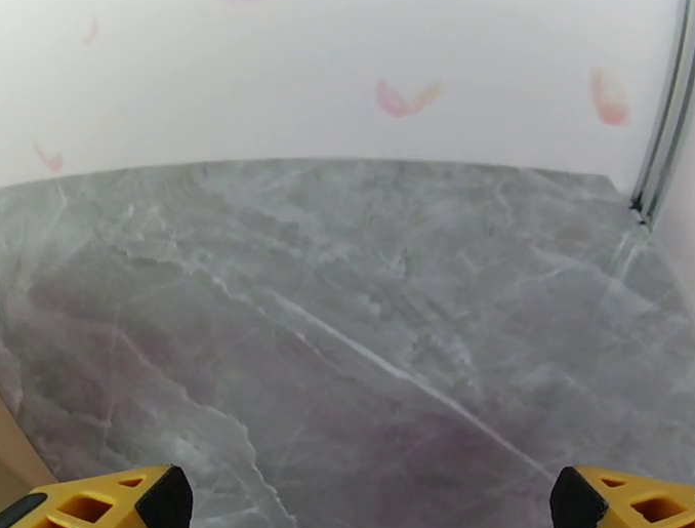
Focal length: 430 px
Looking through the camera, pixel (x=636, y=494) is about 63 mm away.
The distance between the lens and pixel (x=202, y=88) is 421 mm.
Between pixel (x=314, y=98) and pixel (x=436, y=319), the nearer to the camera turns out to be pixel (x=436, y=319).
